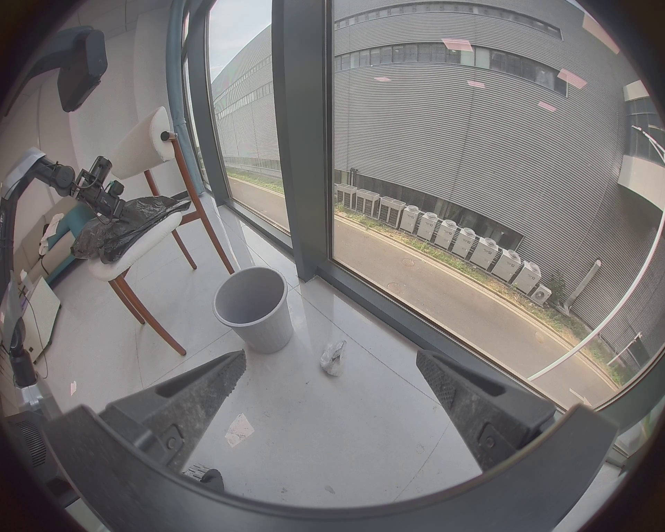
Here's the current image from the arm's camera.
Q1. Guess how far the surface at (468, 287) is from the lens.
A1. I'd estimate 18 inches.

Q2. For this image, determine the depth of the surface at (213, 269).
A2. About 35 inches.

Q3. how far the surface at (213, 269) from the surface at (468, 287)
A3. ~46 inches

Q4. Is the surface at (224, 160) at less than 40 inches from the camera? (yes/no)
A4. No.

